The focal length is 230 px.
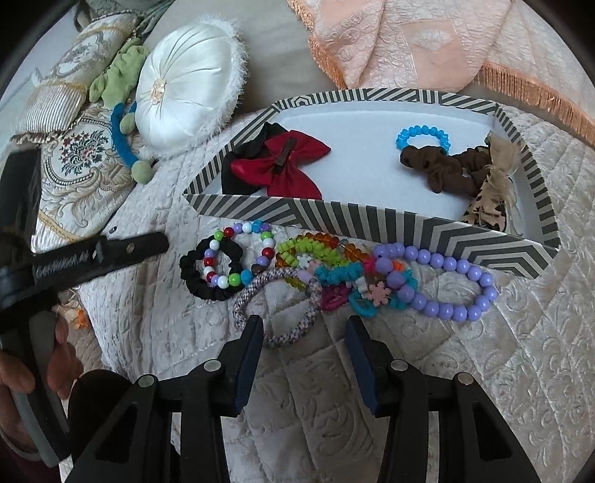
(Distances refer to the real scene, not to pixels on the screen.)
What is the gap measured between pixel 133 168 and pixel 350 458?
665 millimetres

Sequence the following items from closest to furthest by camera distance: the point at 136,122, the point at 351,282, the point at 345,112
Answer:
the point at 351,282
the point at 345,112
the point at 136,122

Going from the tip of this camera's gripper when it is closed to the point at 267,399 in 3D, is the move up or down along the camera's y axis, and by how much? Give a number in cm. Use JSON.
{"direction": "down", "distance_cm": 4.2}

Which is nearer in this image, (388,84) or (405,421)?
(405,421)

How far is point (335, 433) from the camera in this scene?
0.307 ft

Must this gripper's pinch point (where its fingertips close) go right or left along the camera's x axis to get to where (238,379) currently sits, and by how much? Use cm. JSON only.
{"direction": "left", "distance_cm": 2.3}

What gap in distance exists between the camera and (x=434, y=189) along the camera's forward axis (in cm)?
15.0

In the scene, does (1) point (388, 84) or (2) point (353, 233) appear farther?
(1) point (388, 84)

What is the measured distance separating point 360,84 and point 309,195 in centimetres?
32.5

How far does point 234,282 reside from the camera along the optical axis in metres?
0.156

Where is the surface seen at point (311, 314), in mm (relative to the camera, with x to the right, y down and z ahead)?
(7, 27, 122)

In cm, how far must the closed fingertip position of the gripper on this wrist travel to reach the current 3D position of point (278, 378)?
3.3

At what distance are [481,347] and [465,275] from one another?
46 millimetres

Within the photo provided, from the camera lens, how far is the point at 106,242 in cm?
9.6

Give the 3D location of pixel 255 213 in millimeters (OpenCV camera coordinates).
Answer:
(-37, -42, 188)

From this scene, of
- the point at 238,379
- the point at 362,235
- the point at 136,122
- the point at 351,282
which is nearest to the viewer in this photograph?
the point at 238,379

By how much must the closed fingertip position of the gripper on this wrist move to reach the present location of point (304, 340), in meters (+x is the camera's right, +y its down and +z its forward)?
(0.002, 0.008, 0.000)

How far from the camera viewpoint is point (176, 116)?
14.36 inches

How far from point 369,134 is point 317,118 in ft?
0.342

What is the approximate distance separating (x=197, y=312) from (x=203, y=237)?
3.53 inches

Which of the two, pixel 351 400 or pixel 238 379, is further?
pixel 351 400

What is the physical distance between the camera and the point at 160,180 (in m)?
0.415

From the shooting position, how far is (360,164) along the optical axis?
0.197 metres

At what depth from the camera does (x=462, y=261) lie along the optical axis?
11.4 cm

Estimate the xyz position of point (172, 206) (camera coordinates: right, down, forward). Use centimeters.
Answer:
(-18.9, -8.5, 29.8)

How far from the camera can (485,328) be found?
9.4cm
